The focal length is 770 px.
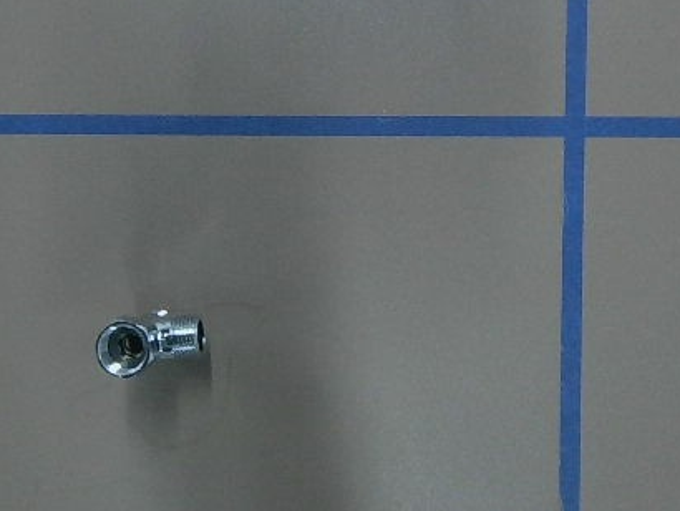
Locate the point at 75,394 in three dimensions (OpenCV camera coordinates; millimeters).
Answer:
(-135, 71, 393)

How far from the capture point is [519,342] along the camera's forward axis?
38.2cm

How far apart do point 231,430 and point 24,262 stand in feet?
0.447

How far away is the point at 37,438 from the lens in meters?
0.395

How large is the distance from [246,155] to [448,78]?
0.108m

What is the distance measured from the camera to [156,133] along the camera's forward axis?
384mm

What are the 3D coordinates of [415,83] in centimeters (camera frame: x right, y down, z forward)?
(3.8, -8.5, 37.7)

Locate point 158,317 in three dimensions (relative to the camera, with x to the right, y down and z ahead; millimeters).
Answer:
(-92, 31, 388)

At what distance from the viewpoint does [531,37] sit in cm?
37.4

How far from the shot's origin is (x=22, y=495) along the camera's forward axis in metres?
0.397

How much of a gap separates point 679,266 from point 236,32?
0.248 m

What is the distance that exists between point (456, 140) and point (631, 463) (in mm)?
181

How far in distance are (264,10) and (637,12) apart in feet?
0.603

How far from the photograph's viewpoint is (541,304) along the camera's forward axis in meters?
0.381

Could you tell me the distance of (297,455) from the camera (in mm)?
390

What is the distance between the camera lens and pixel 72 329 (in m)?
0.391

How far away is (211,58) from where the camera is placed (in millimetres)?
381

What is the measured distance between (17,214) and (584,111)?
290mm
